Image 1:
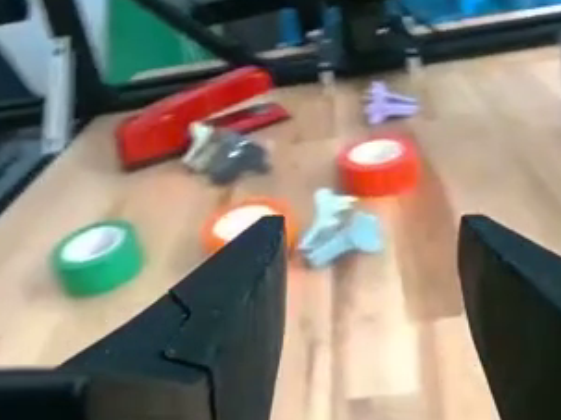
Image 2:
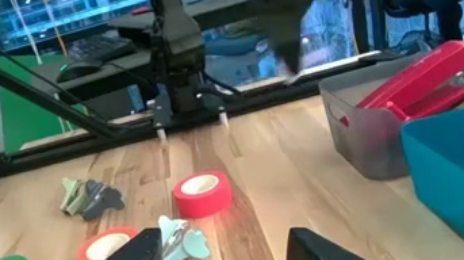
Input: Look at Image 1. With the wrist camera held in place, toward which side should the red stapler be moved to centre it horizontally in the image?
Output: right
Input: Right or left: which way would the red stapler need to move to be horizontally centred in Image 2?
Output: left
